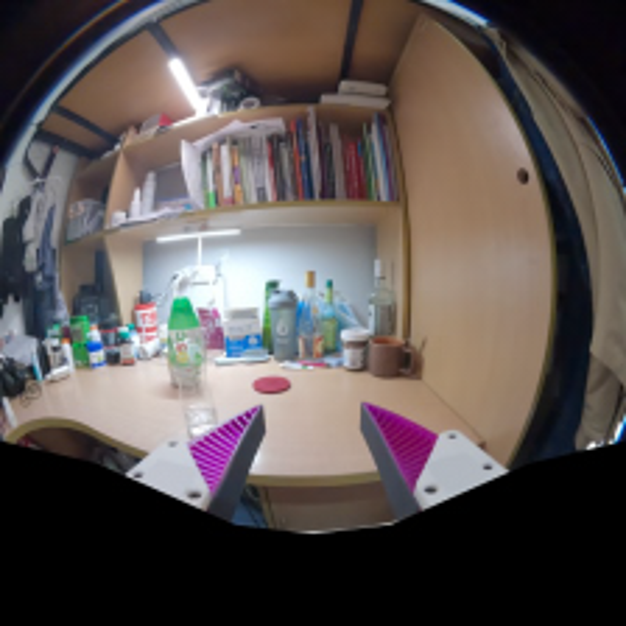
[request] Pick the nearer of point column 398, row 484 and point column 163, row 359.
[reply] point column 398, row 484
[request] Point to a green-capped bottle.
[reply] column 185, row 339
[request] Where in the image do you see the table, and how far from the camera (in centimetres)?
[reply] column 308, row 420, 41 cm
